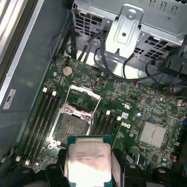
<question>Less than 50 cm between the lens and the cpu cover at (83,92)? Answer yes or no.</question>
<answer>yes</answer>
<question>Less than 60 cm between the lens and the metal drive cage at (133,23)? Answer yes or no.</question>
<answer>yes</answer>
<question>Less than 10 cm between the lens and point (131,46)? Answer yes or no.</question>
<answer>no</answer>
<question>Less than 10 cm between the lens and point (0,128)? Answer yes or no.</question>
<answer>no</answer>
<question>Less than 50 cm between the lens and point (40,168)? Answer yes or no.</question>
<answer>yes</answer>
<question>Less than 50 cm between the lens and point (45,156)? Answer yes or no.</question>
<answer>yes</answer>
